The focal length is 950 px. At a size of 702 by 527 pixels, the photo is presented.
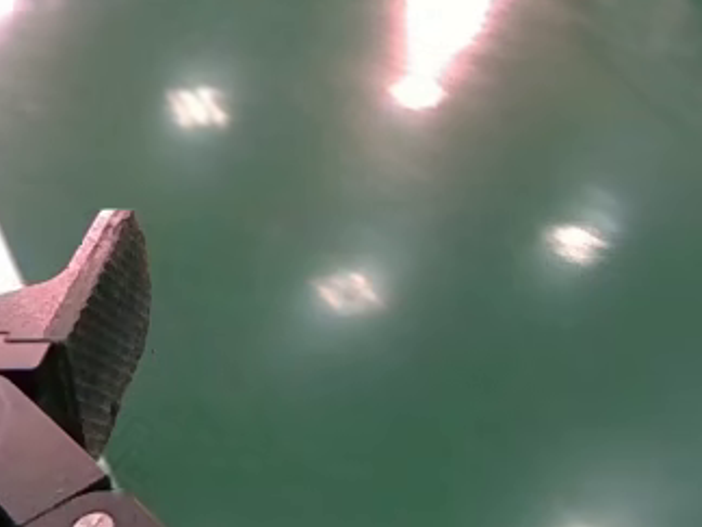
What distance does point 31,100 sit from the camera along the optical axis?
2314 mm

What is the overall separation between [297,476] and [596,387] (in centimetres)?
75.7

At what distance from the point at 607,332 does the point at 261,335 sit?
2.797 ft

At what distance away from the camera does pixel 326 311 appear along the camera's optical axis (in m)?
2.036

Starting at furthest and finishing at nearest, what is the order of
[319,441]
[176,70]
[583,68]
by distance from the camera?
[583,68], [176,70], [319,441]

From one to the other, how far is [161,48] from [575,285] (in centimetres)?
133.3

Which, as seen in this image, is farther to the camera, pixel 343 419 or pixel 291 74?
pixel 291 74

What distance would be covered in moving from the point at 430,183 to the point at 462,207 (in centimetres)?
11.4

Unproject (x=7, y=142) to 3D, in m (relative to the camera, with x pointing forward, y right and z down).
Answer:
(2.172, -0.785, -0.280)

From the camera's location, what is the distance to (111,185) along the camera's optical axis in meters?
2.161

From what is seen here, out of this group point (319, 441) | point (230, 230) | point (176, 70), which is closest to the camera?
point (319, 441)

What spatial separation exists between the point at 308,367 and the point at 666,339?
3.069ft

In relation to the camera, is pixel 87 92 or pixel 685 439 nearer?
pixel 685 439

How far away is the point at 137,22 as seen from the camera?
2758mm

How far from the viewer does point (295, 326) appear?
77.65 inches

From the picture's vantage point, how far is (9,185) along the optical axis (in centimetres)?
206.3

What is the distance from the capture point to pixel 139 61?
8.532 feet

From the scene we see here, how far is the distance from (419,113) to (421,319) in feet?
3.009

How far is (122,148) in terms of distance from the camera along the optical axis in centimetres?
227.6

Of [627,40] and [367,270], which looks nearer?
[367,270]

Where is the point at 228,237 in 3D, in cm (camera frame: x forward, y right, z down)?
(213.2, -27.2, -6.1)

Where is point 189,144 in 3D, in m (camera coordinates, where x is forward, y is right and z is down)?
(2.363, -0.402, -0.300)

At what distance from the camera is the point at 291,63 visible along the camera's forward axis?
9.294ft
